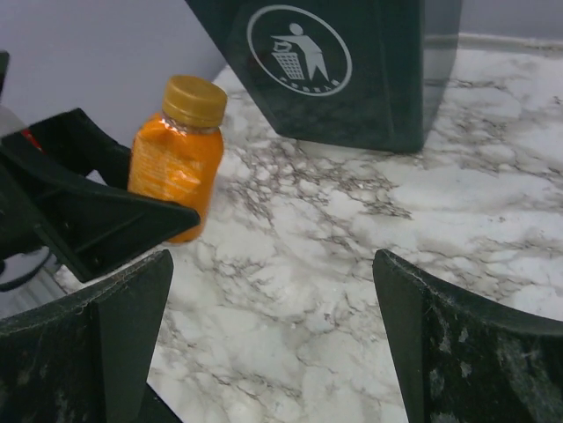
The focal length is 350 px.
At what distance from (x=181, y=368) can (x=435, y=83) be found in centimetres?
51.6

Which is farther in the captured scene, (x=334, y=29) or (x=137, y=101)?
(x=137, y=101)

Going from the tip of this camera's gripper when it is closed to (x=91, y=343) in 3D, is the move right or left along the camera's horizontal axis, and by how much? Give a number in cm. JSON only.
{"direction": "left", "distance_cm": 4.5}

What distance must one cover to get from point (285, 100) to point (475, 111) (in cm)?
28.1

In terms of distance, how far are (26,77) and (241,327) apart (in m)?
0.54

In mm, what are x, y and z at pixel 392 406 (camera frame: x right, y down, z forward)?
(115, 204, 363)

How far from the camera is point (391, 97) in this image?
0.41 metres

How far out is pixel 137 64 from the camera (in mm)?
695

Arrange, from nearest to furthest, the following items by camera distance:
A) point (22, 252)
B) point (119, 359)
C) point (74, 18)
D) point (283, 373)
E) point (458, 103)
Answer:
point (119, 359) → point (22, 252) → point (283, 373) → point (458, 103) → point (74, 18)

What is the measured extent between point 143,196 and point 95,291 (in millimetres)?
134

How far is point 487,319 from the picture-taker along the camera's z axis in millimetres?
73

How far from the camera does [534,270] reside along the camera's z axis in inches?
14.83

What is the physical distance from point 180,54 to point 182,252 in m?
0.46

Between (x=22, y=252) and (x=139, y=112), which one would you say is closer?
(x=22, y=252)

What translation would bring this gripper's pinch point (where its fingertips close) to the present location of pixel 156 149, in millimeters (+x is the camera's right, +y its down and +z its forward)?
(-77, -61, 73)

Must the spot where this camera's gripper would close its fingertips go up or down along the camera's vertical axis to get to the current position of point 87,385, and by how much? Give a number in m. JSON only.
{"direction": "down", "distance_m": 0.025}

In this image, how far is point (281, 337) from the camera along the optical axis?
44.4 centimetres

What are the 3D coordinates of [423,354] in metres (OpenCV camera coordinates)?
(0.039, 0.039, 0.095)

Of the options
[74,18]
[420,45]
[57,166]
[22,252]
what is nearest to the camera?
[57,166]

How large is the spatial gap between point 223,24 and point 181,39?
0.40 metres

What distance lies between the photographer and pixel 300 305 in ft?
1.50

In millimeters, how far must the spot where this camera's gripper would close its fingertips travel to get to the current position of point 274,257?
360

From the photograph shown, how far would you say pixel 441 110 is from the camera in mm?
527

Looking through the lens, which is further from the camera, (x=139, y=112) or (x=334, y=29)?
(x=139, y=112)

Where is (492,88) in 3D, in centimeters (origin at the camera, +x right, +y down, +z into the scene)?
(31.3, -18.9, 51.3)

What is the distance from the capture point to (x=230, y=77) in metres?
0.78

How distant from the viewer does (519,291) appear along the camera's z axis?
1.222ft
